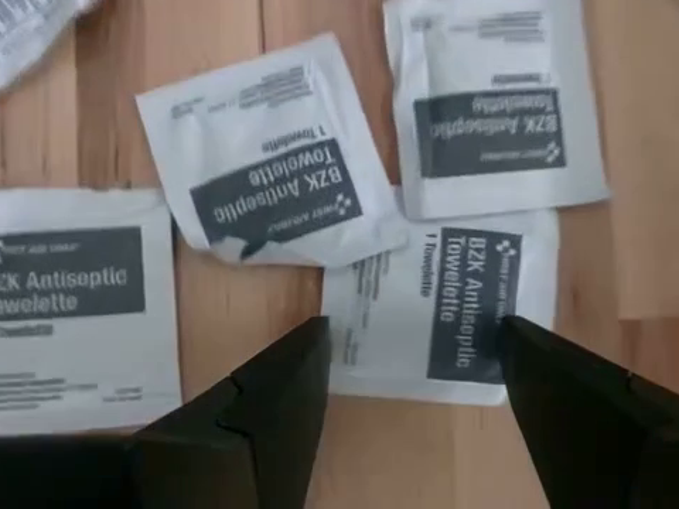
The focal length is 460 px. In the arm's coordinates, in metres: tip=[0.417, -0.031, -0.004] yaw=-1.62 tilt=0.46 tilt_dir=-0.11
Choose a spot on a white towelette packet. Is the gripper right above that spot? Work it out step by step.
White towelette packet: pixel (443, 314)
Spot straight below the gripper: (420, 332)
Offset right in the picture ≈ 0.006 m
Offset up in the picture ≈ 0.004 m
Picture right, in the arm's axes = (cos(yaw), sin(yaw)) = (cos(-1.62), sin(-1.62)) = (-0.049, -0.999)
Picture up, in the arm's axes = (-sin(yaw), cos(yaw)) = (0.999, -0.049)
Move = offset right × picture right + offset up × picture up = 0.006 × (-0.049, -0.999) + 0.004 × (0.999, -0.049) = (0.004, -0.006) m
Goal = tip + move = (0.417, -0.031) + (0.004, -0.006) = (0.421, -0.037) m
Distance to move = √(0.004² + (-0.006)²) = 0.007 m
Lined up (within 0.02 m)? 0.007 < 0.02, so yes
